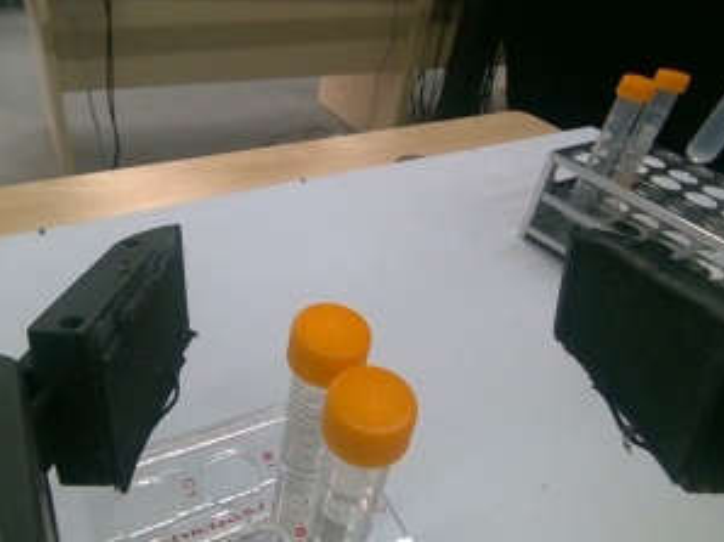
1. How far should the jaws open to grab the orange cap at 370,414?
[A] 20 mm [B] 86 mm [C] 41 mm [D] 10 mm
A
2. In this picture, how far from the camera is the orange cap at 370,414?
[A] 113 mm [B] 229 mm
A
